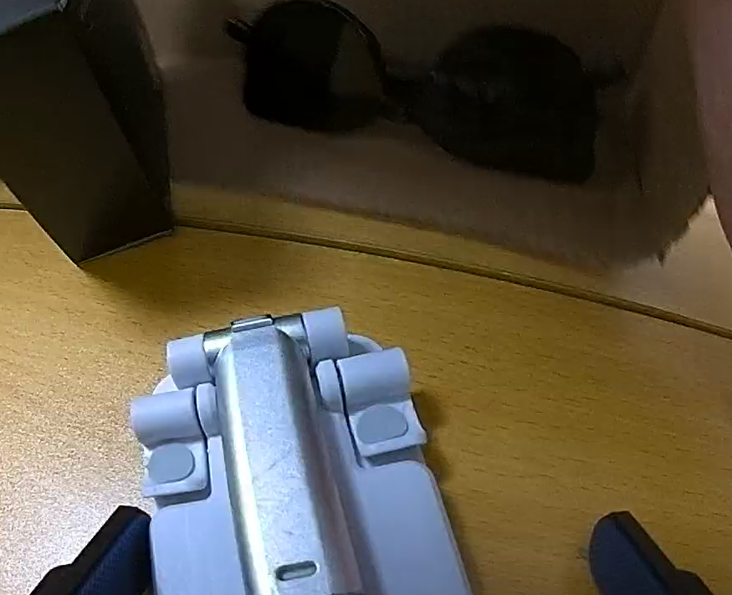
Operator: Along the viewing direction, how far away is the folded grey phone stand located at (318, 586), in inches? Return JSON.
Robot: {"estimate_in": 3.1}
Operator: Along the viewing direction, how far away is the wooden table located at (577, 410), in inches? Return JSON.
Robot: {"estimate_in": 5.0}
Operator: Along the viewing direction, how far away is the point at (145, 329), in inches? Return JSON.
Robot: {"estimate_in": 5.7}
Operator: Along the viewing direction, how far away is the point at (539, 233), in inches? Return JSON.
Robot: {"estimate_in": 6.5}
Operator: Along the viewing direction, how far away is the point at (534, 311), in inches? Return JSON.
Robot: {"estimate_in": 5.9}
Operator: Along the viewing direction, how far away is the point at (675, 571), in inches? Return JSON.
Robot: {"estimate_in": 2.8}
